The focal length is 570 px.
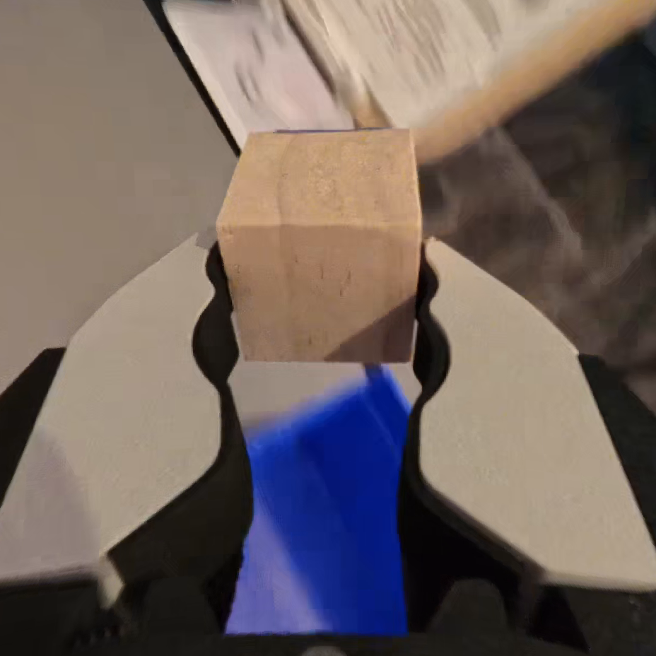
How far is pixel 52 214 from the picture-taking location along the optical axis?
0.38 meters

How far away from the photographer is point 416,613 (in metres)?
0.39

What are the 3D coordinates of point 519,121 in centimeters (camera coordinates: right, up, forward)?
(102.3, 111.3, 298.3)

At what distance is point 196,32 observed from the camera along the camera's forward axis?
53.2cm

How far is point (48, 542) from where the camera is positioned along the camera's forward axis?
0.213 ft

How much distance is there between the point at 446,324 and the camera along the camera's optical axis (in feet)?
0.32

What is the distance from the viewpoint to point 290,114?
55.7 centimetres

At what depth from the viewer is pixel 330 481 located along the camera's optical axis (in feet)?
1.33

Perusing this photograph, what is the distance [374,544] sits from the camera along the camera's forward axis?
1.305 ft

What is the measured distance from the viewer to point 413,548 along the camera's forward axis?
0.08 metres
